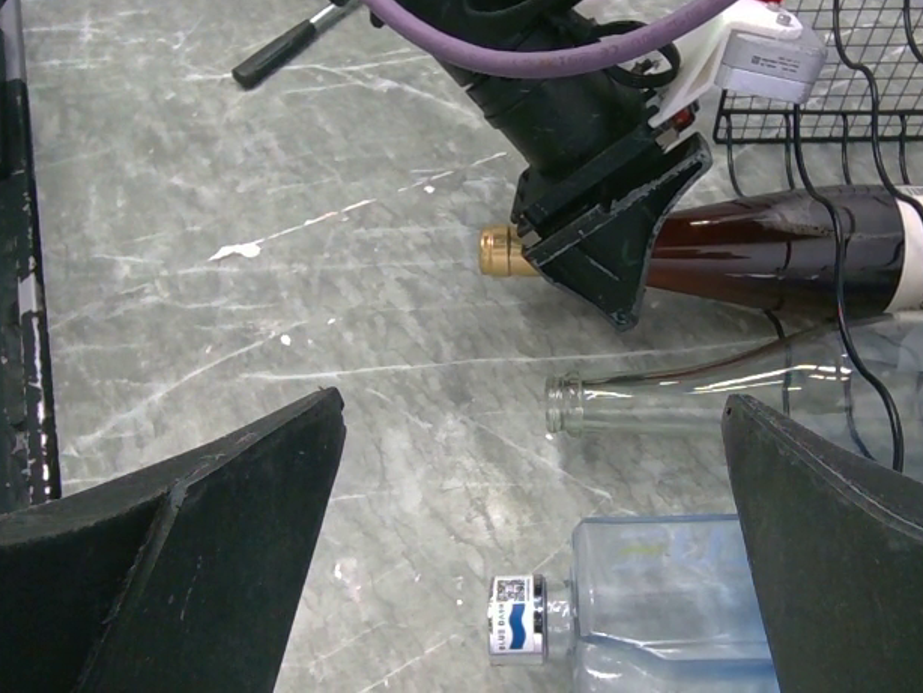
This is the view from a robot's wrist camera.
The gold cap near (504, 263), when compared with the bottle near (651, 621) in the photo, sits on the left.
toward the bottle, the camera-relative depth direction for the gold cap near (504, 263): closer
